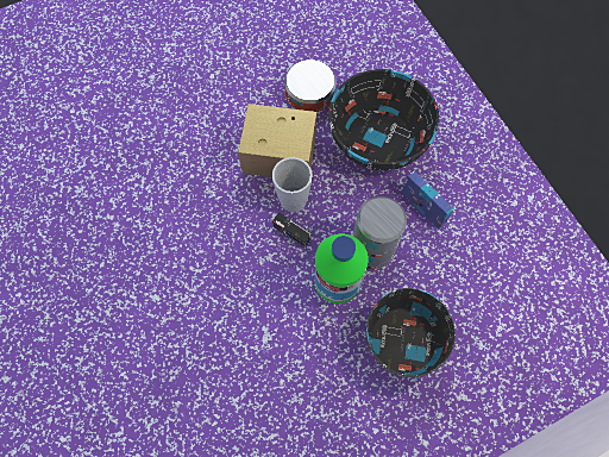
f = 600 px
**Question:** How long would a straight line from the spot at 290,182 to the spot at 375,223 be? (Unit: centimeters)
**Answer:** 18.6 cm

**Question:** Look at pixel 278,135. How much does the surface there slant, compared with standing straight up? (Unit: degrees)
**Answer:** 90°

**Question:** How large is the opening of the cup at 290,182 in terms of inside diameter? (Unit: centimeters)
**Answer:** 5.1 cm

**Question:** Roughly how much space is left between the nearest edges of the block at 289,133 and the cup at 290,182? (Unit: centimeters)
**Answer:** 0.7 cm

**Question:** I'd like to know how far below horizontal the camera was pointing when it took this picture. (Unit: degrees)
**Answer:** 69°

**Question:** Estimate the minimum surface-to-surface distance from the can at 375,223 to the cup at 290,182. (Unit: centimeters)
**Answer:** 8.2 cm

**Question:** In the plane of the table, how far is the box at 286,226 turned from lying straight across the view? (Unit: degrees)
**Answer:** 35°

